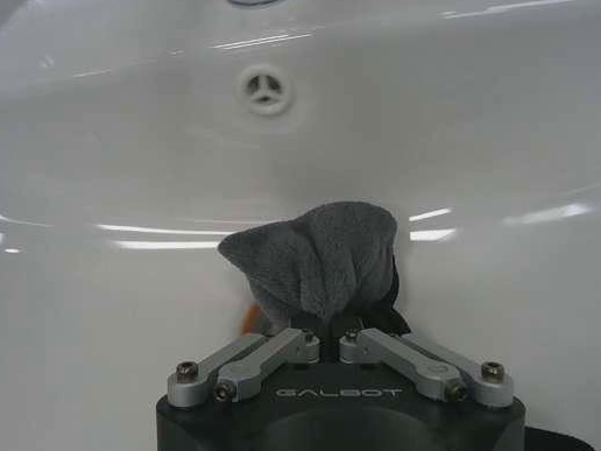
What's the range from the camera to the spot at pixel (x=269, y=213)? Roughly 0.273 meters
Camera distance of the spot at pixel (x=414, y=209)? Roughly 0.255 meters
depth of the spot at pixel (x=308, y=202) Roughly 0.267 meters
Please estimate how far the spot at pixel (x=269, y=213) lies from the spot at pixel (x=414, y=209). Roughly 0.084 meters
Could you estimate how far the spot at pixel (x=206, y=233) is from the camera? Roughly 0.280 meters
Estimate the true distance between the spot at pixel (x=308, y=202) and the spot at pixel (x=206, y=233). Roughly 0.066 meters
